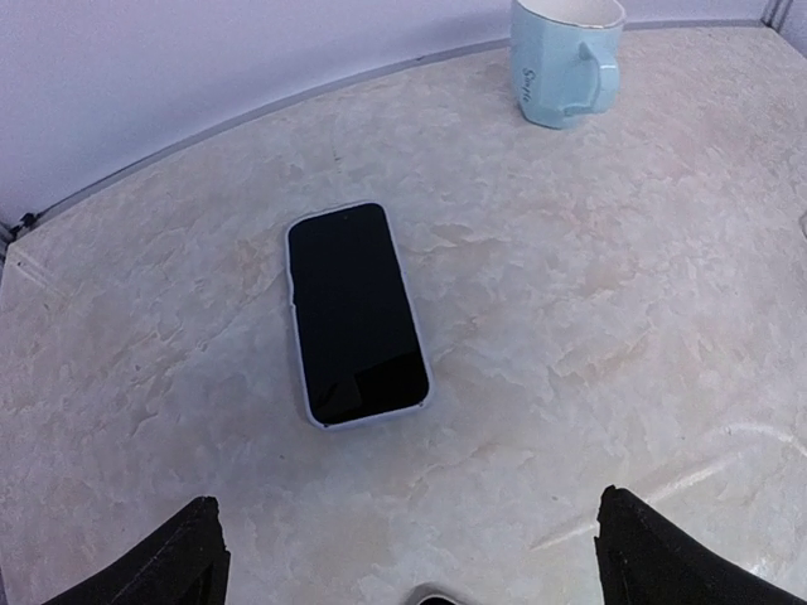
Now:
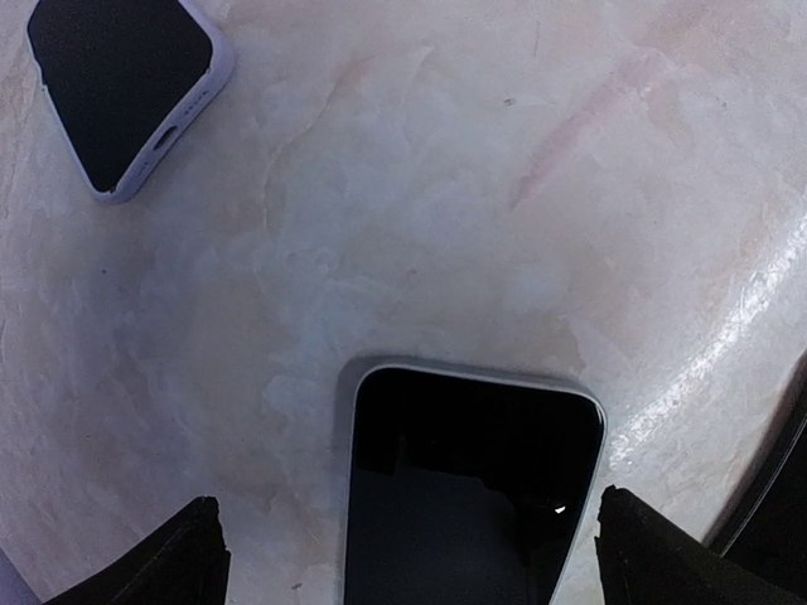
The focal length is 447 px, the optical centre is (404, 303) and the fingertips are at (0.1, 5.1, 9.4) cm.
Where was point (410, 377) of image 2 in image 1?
out of view
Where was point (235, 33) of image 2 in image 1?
[439, 381]
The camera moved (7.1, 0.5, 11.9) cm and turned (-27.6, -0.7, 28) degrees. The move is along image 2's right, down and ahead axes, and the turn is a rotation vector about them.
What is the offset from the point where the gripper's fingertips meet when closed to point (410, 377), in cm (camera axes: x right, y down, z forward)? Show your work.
In image 1: out of view, so can't triangulate
Depth by eye ≈ 11.8 cm
Right of the camera = (x - centre x) × depth / focal length = (410 - 404) × 11.8 / 447 = 0.2 cm
Down from the camera = (y - centre y) × depth / focal length = (377 - 303) × 11.8 / 447 = 2.0 cm
From the fingertips = (right, down, depth) - fingertips = (0.2, 2.0, 11.8) - (0.1, 5.1, 9.4) = (0.1, -3.1, 2.4) cm
Between the fingers? no
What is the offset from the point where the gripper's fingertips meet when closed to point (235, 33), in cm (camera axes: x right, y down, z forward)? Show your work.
In image 1: (439, 381)
Lens distortion: too large to triangulate
Depth by eye ≈ 13.0 cm
Right of the camera ≈ -6.0 cm
Down from the camera ≈ -9.6 cm
From the fingertips = (right, down, depth) - fingertips = (-6.0, -9.6, 13.0) - (0.1, 5.1, 9.4) = (-6.1, -14.7, 3.6) cm
Between the fingers? no
